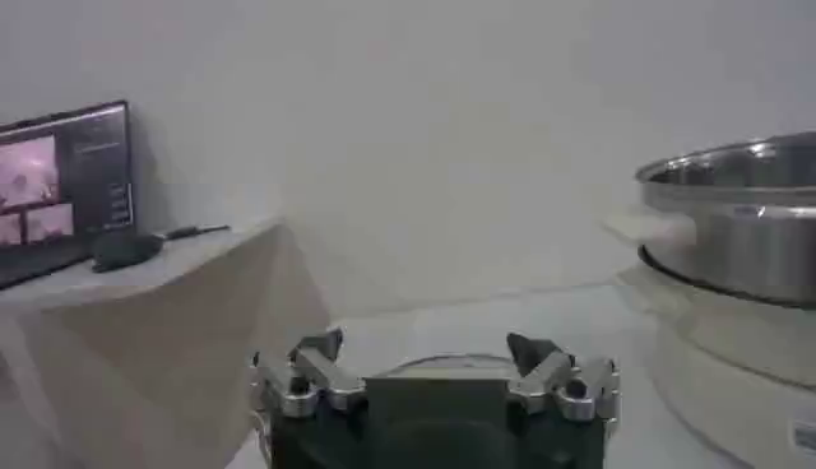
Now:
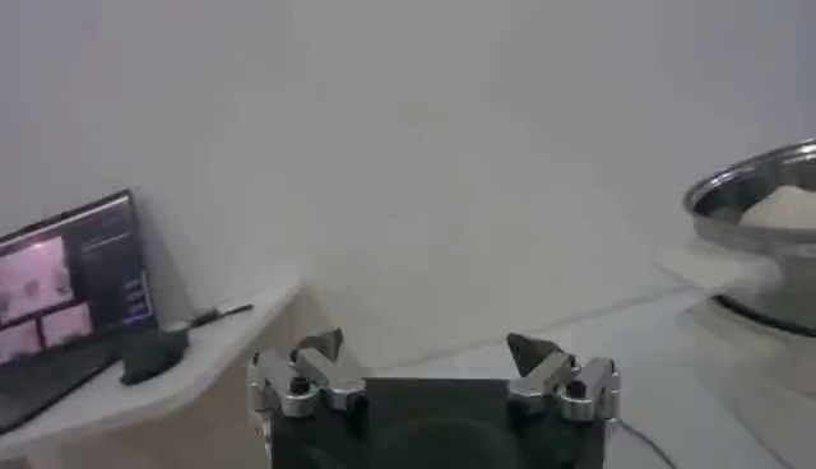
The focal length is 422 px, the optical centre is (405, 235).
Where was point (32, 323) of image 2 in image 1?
[16, 215]
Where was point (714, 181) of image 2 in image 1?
[671, 163]
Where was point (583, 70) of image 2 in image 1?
[581, 49]
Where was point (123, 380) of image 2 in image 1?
[92, 268]
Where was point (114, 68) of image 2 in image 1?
out of view
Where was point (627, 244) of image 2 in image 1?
[596, 226]
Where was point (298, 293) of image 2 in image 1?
[279, 222]
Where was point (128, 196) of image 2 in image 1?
[124, 107]
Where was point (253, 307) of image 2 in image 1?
[229, 228]
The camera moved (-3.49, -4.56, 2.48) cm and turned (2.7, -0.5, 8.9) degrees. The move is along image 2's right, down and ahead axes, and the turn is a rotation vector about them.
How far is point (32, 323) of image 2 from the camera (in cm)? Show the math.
Same point in image 1: (16, 215)
Lens distortion: small
With the camera's turn undone = (16, 215) rotated by (-2.7, 0.5, -8.9) degrees = (25, 295)
Shift in y = 295 - 323 = -28 px
Pixels from centre = 295 - 235 = 60 px
Depth = (focal length * move down - pixels from centre * move ahead) / shift = (422 * (-4.56) - 60 * 2.48) / (-28) = (-1924.32 - 148.8) / (-28) = -2073.12 / (-28) = 74.0 cm
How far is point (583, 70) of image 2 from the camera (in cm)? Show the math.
Same point in image 1: (581, 49)
Lens distortion: small
With the camera's turn undone = (581, 49) rotated by (-2.7, 0.5, -8.9) degrees = (553, 47)
Shift in x = 553 - 583 = -30 px
Pixels from centre = 553 - 405 = 148 px
Depth = (focal length * move right - pixels from centre * move ahead) / shift = (422 * (-3.49) - 148 * 2.48) / (-30) = (-1472.78 - 367.04) / (-30) = -1839.82 / (-30) = 61.3 cm
